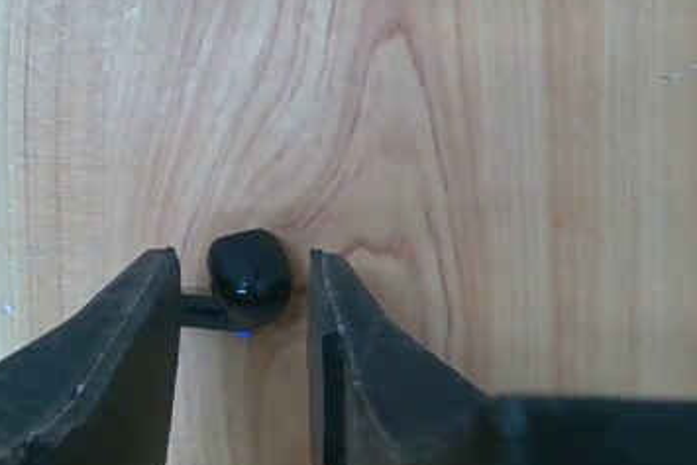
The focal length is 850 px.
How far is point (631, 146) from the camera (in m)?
0.149
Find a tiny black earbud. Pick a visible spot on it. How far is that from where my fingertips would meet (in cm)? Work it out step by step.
Where the fingertips would meet: at (232, 278), depth ≈ 14.9 cm
Tiny black earbud: at (248, 263), depth ≈ 15.5 cm
Forward = object depth − fingertip depth = 15.5 − 14.9 = 0.6 cm
Right of the fingertips ≈ 0.3 cm
Down from the fingertips ≈ -0.2 cm
Total distance = √(forward² + right² + down²) = √(0.6² + 0.3² + (-0.2)²) = 0.7 cm
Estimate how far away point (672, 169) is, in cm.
14.7
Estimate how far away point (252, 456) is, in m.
0.160
